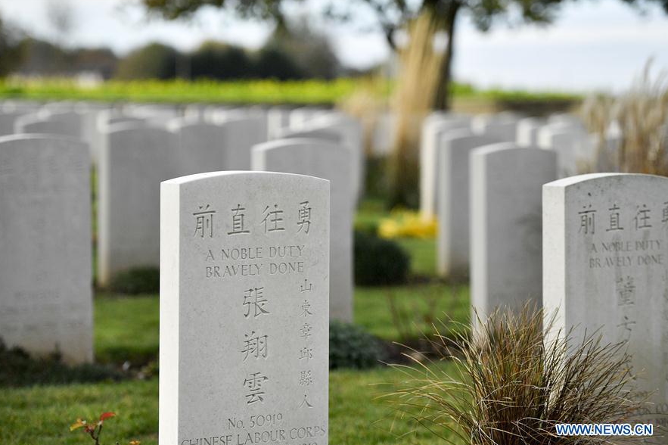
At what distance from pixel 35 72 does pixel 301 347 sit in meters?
58.5

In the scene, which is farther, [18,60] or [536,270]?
[18,60]

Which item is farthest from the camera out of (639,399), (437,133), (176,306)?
(437,133)

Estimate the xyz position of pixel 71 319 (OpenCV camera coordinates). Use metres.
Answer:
(-1.89, 0.70, 6.71)

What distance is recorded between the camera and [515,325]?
4425 mm

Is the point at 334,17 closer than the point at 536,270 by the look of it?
No

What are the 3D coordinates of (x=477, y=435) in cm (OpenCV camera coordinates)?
(66, 98, 430)

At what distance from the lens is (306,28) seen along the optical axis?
237ft

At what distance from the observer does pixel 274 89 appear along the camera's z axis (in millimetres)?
34222

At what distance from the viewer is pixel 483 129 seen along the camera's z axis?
1482cm

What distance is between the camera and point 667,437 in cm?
496

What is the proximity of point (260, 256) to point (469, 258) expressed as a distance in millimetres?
6828

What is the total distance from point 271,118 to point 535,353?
14685 millimetres

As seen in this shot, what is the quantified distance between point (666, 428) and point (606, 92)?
27.3 feet

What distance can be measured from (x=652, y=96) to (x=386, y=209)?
727cm

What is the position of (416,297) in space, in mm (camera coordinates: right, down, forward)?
(831, 751, 9413)

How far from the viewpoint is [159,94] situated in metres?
34.4

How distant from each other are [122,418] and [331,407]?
126cm

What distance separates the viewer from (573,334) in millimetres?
4706

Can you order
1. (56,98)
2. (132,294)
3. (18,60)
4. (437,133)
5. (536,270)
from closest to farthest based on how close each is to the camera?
(536,270) < (132,294) < (437,133) < (56,98) < (18,60)

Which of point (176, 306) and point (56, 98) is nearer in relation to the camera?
point (176, 306)

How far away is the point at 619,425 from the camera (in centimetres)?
446

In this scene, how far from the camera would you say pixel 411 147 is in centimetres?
1486
